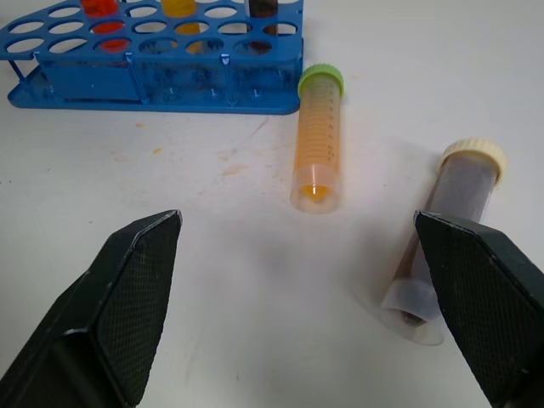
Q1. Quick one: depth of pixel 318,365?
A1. roughly 14.7 cm

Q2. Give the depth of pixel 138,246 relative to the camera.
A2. roughly 7.2 cm

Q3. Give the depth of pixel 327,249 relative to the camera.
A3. roughly 18.8 cm

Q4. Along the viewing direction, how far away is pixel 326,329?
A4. roughly 15.9 cm

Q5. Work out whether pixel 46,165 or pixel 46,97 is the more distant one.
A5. pixel 46,97

